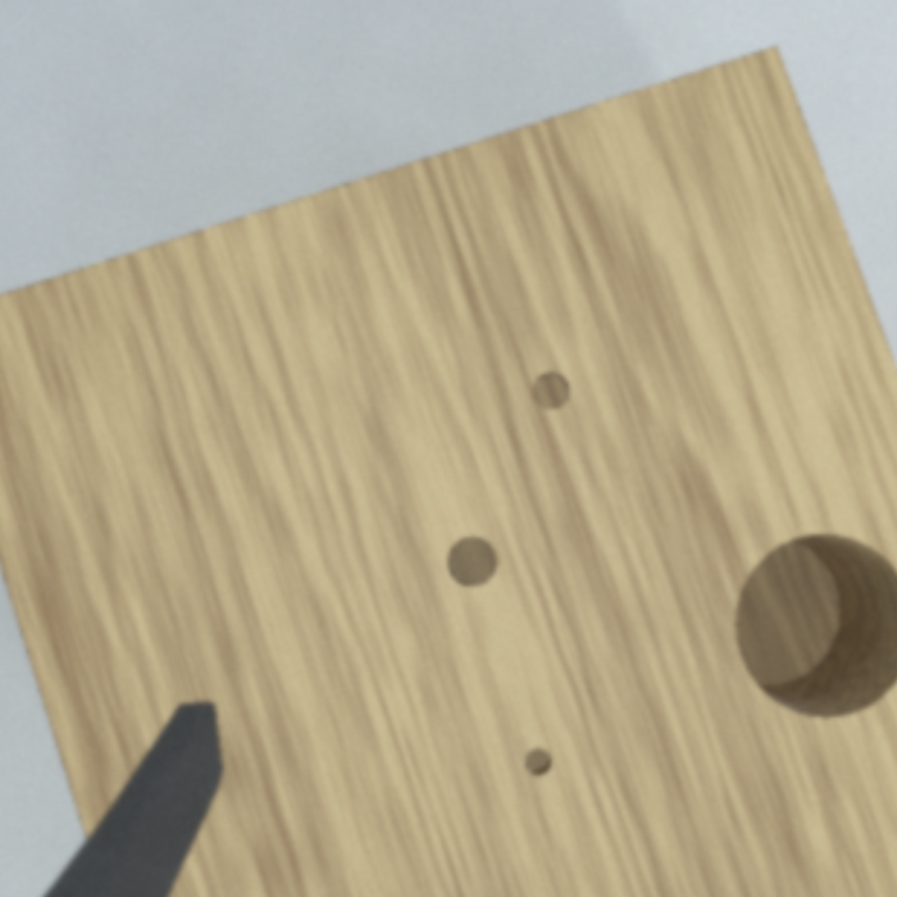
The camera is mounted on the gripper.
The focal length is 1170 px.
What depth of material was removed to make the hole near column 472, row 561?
0.010 m

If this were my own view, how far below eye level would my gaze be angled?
85°

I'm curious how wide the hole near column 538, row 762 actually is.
0.004 m

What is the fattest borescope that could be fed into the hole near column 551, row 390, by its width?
0.006 m

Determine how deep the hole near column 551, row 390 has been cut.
0.005 m

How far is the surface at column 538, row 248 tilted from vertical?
90°

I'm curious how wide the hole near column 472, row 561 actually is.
0.008 m

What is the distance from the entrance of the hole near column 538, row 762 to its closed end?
0.006 m

